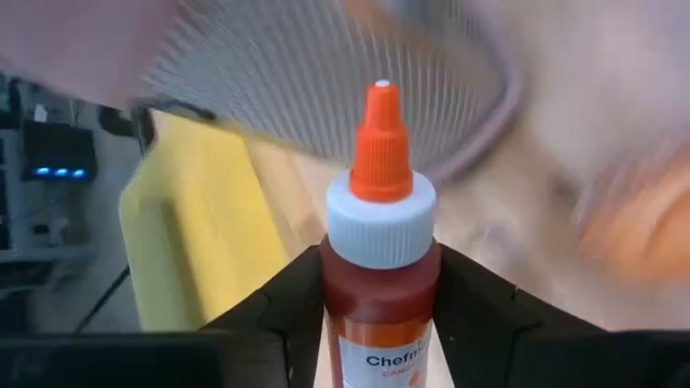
**Question:** What is the true 3D distance from the surface at column 634, row 53 to the surface at column 506, row 215? Roughly is fine.
**Answer:** 4 in

**Question:** Distance of the surface at column 263, row 204 from the lens? Roughly is fine.
**Answer:** 14 in

**Question:** Kindly provide the distance between the surface at column 427, row 226 and the surface at column 263, row 204. Roughly is fine.
**Answer:** 11 in

**Question:** Depth reading at the surface at column 317, row 212? Roughly is fine.
**Answer:** 12 in

